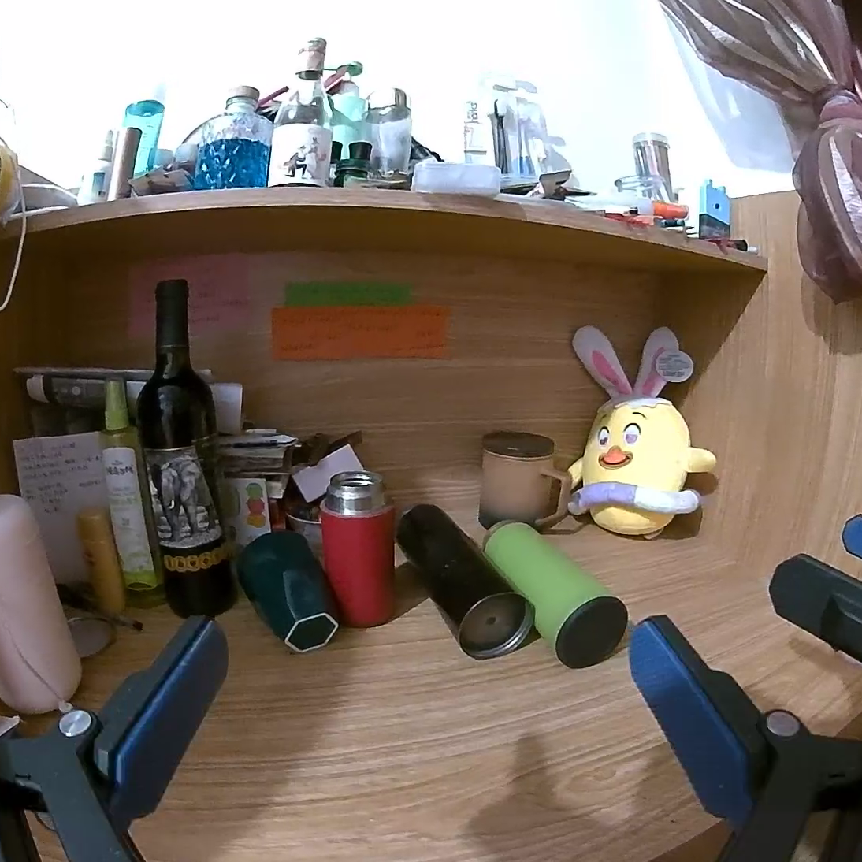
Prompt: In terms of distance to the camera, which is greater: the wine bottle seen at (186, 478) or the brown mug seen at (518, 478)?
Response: The brown mug.

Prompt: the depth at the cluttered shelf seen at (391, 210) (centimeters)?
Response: Approximately 33 cm.

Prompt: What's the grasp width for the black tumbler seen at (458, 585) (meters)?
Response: Approximately 0.06 m.

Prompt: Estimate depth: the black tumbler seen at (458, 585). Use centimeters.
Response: Approximately 38 cm.

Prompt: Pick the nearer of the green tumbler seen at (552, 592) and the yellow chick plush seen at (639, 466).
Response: The green tumbler.

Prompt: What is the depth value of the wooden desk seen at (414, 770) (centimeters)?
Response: Approximately 26 cm.

